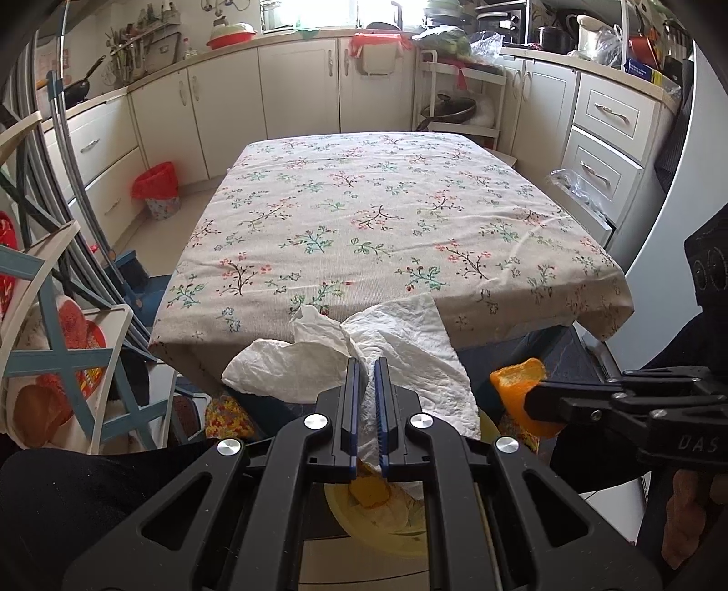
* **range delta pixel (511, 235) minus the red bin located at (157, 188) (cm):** -75.7
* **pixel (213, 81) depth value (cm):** 89.4
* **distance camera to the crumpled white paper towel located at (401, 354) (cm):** 15.0
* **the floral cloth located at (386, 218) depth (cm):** 28.8
